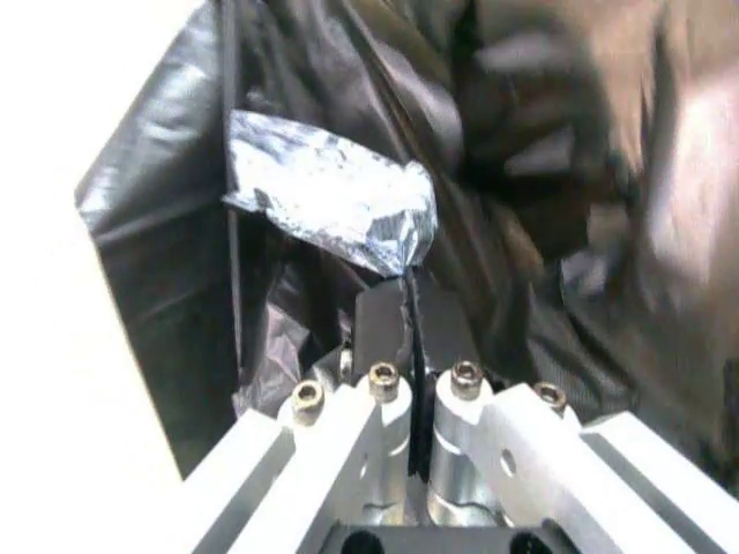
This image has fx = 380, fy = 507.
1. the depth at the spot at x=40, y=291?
approximately 198 millimeters
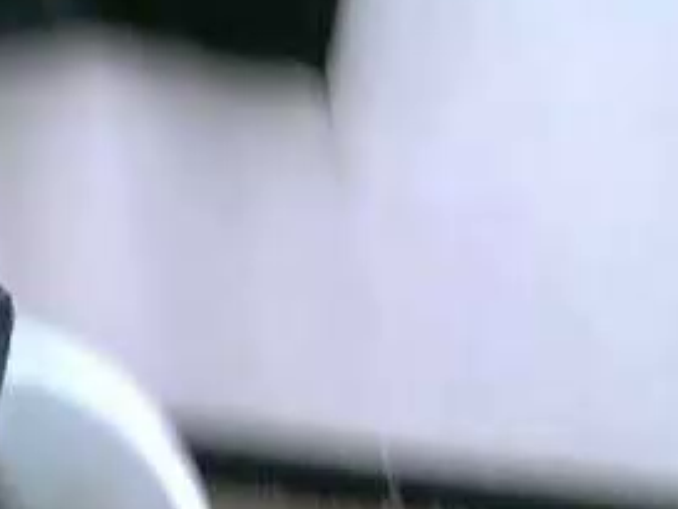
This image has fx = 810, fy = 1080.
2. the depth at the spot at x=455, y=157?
approximately 519 millimeters
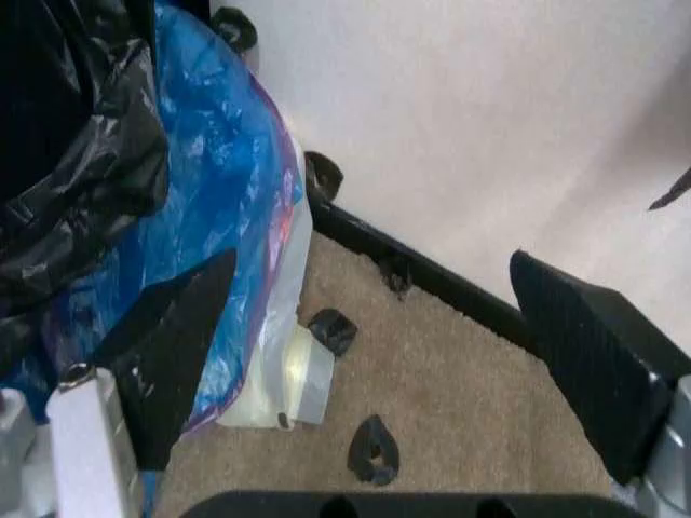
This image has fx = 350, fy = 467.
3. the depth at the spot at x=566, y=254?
approximately 434 millimeters
